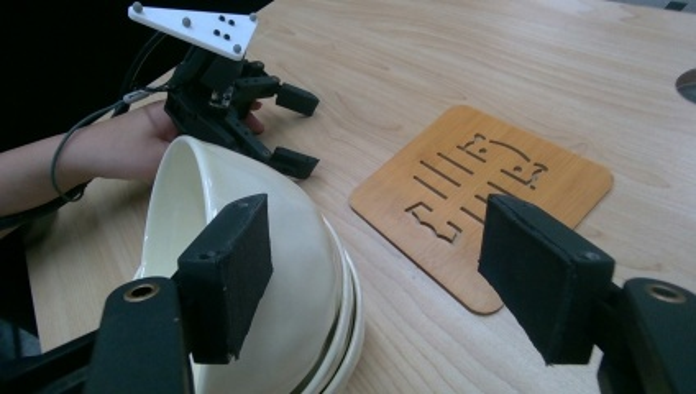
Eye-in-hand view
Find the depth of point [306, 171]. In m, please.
Roughly 0.31 m

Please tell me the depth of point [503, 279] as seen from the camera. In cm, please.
Roughly 9 cm

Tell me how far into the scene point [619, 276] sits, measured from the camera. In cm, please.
Roughly 21 cm

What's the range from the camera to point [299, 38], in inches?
Roughly 19 in

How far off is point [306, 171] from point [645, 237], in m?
Roughly 0.24 m

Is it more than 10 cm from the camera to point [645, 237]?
Yes

